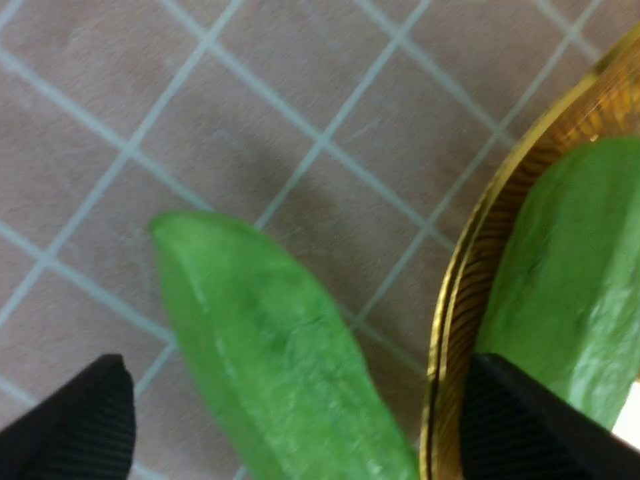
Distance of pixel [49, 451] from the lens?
7.9cm.
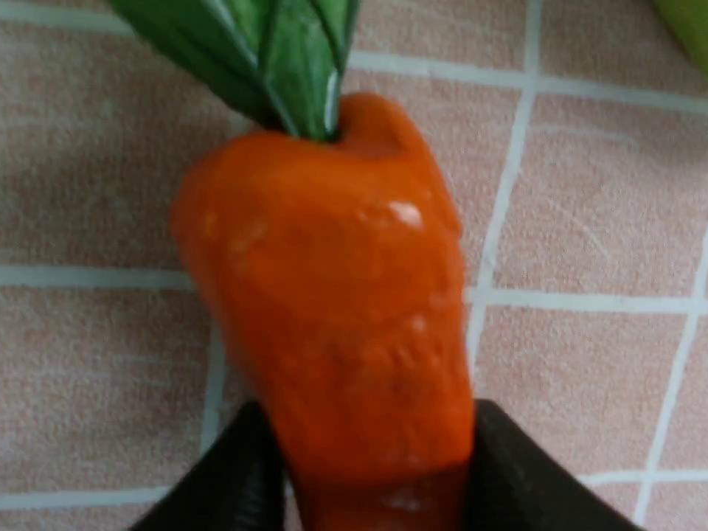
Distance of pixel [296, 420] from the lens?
8.7cm.
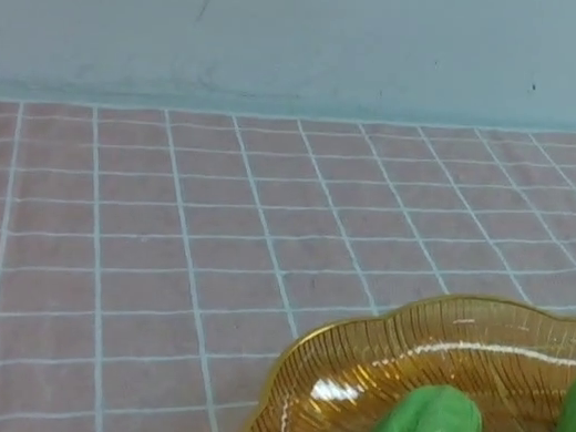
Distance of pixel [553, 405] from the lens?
45.2cm.
